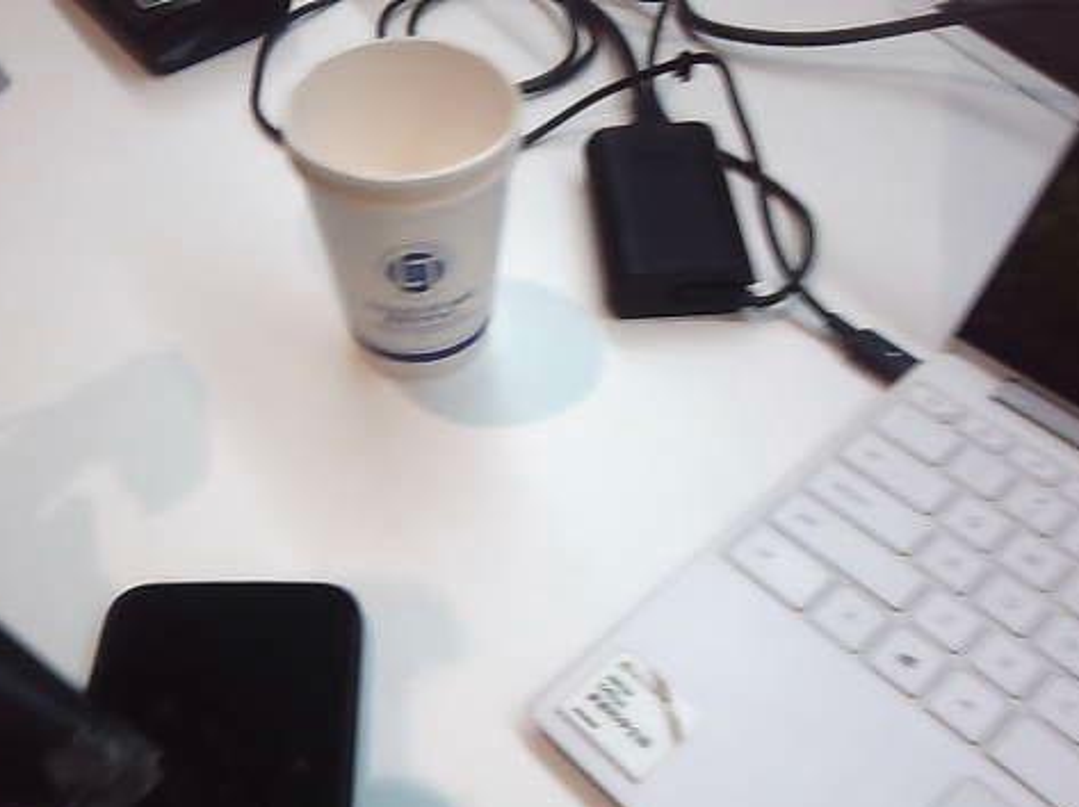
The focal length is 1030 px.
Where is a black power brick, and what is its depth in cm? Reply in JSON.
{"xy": [678, 261], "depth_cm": 37.6}
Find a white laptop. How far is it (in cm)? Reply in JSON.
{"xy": [861, 716], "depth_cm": 28.8}
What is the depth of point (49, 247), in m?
0.433
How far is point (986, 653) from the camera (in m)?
0.295
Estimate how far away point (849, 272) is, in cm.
39.6
